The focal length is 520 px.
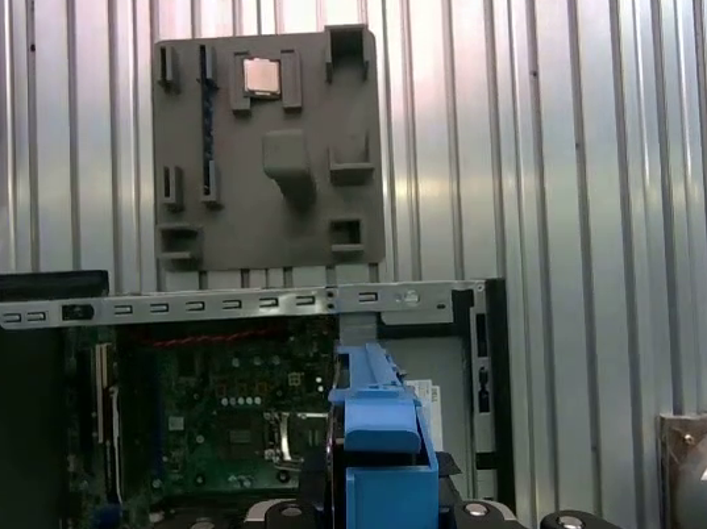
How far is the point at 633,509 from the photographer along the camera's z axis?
48.5 centimetres

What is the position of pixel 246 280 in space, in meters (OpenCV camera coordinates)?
(-0.099, 0.015, 0.485)

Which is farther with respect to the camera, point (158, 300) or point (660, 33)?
point (660, 33)

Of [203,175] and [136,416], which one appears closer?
[136,416]

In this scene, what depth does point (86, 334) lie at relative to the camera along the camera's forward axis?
0.461 meters

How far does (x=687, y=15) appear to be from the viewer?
509 mm

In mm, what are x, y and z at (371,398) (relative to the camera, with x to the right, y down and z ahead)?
(5, 37, 143)

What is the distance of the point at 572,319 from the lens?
49.2cm

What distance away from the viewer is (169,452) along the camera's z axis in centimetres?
45.8

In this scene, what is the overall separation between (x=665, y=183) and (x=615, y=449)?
0.836ft

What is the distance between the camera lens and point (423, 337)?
0.328 metres

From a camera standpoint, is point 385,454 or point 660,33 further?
point 660,33

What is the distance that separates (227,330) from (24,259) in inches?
8.28

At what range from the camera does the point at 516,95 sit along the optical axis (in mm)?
502

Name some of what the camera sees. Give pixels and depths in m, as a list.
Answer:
- disk (385, 480): 0.119 m

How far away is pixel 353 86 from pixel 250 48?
102 millimetres

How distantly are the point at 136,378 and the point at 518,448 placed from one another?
347 millimetres

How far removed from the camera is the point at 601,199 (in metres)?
0.498
